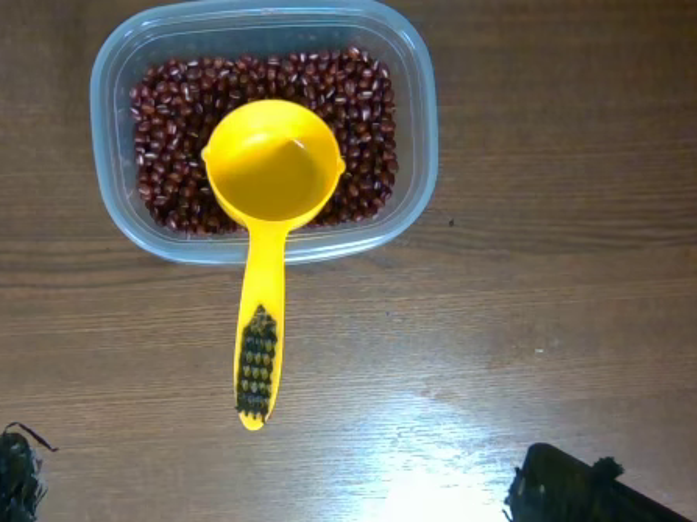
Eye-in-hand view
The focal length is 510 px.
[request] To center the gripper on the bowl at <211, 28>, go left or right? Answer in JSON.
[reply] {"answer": "left"}
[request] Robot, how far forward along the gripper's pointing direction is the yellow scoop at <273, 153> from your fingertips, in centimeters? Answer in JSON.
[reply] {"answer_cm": 18.1}
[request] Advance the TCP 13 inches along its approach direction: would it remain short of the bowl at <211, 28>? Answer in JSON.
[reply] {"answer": false}
